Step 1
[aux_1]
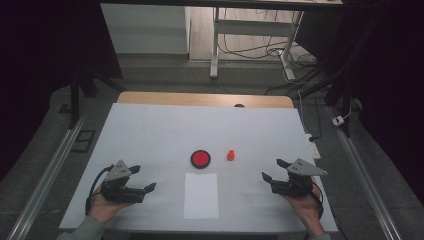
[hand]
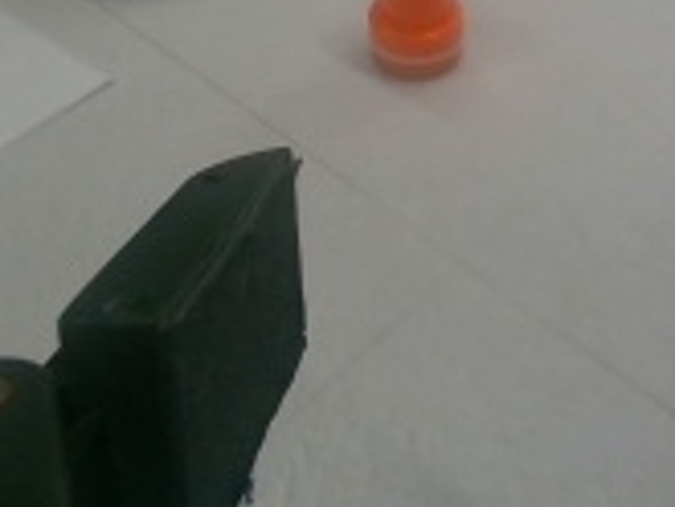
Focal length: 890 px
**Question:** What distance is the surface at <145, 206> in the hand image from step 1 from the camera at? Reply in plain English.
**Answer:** From where the picture was taken, the surface at <145, 206> in the hand image from step 1 is about 8.8 in away.

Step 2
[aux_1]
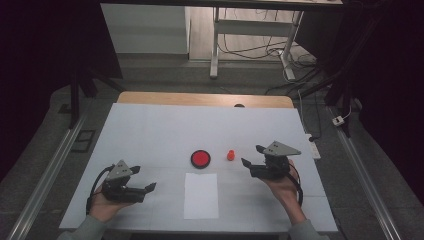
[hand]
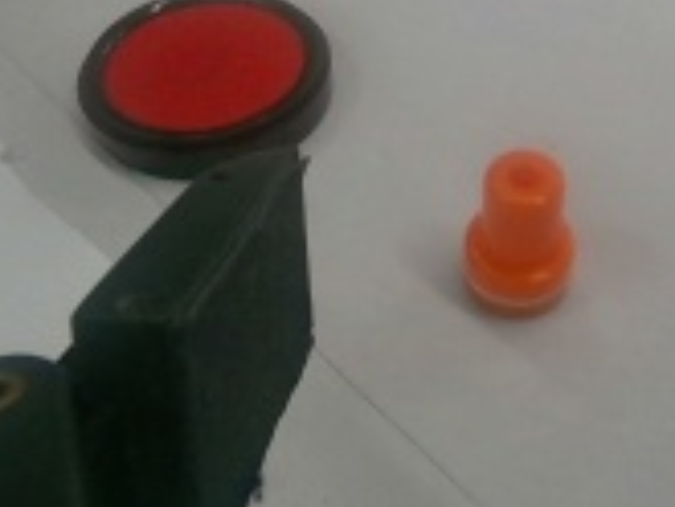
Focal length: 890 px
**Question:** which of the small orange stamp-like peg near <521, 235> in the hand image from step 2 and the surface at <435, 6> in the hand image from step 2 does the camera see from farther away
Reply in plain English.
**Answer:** Between the small orange stamp-like peg near <521, 235> in the hand image from step 2 and the surface at <435, 6> in the hand image from step 2, the object deeper in the scene is the surface at <435, 6> in the hand image from step 2.

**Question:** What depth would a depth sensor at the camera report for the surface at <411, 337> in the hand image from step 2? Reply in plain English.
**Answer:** The distance from the camera to the surface at <411, 337> in the hand image from step 2 is 8.3 in.

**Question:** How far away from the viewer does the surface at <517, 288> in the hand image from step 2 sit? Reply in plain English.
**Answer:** Seen from the camera, the surface at <517, 288> in the hand image from step 2 lies at a depth of 7.9 in.

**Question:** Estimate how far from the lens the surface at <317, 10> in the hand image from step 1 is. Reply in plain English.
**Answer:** Seen from the camera, the surface at <317, 10> in the hand image from step 1 lies at a depth of 10.4 in.

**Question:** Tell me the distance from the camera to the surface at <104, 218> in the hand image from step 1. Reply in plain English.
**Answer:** The surface at <104, 218> in the hand image from step 1 lies at roughly 8.7 in from the camera.

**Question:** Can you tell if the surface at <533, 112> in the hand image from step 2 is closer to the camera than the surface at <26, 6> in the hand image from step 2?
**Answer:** Yes

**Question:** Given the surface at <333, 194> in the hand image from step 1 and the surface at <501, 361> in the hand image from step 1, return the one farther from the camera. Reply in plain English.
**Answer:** Of the surface at <333, 194> in the hand image from step 1 and the surface at <501, 361> in the hand image from step 1, the one with the larger depth is the surface at <333, 194> in the hand image from step 1.

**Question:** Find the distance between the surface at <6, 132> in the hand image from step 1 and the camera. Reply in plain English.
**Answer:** The image puts the surface at <6, 132> in the hand image from step 1 at a depth of 9.5 in.

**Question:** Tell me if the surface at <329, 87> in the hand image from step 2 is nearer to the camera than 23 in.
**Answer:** Yes

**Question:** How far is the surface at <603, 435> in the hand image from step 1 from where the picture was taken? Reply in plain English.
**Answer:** In camera coordinates, the surface at <603, 435> in the hand image from step 1 has a depth of 6.8 in.

